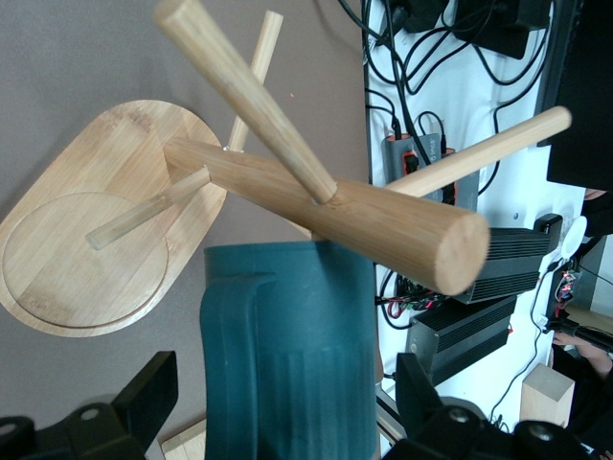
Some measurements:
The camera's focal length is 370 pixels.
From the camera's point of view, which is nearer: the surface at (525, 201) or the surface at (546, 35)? the surface at (546, 35)
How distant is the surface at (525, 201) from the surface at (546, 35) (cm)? 29.8 cm
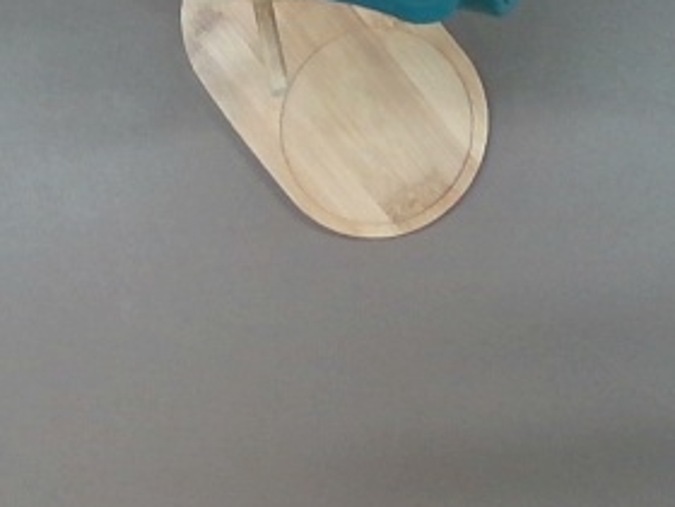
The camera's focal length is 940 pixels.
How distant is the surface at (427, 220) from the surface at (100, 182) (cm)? 21.1 cm
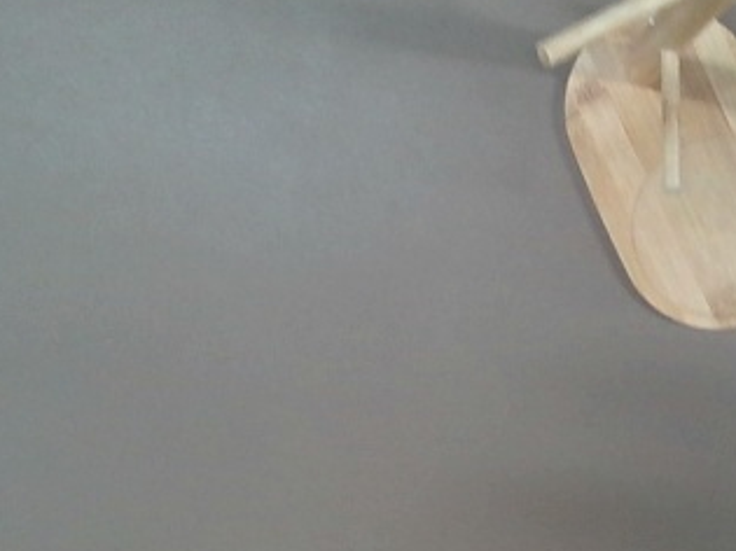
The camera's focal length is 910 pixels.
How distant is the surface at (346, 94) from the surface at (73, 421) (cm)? 29.4 cm
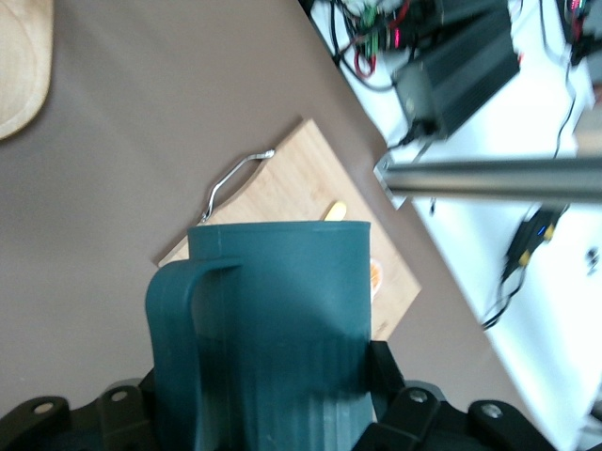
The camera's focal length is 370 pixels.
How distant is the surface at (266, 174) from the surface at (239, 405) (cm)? 31.3 cm
